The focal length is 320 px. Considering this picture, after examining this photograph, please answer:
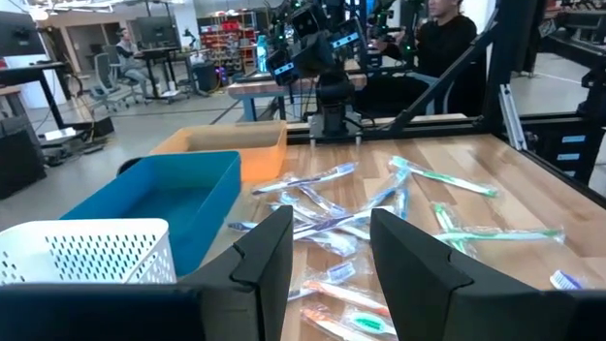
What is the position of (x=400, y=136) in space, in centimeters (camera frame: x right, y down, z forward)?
(23.5, -8.3, 75.4)

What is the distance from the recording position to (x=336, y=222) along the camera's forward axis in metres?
0.423

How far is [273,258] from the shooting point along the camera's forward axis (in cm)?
7.2

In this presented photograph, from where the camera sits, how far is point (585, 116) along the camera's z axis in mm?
704

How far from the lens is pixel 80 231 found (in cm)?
35.0

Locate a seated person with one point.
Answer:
[447,39]

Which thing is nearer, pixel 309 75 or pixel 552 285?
pixel 552 285

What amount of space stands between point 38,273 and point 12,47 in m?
4.150

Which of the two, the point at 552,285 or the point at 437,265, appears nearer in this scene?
the point at 437,265

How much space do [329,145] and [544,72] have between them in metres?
5.558

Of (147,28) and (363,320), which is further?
(147,28)

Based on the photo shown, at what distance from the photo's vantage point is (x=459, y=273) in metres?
0.063

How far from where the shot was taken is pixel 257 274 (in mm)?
62

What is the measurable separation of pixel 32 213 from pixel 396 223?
3066 mm

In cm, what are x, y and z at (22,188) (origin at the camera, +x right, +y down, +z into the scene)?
(-252.8, 16.3, 280.0)

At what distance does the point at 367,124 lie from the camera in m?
0.804

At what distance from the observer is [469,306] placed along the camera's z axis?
0.175 feet

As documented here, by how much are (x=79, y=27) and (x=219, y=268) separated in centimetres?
559.0
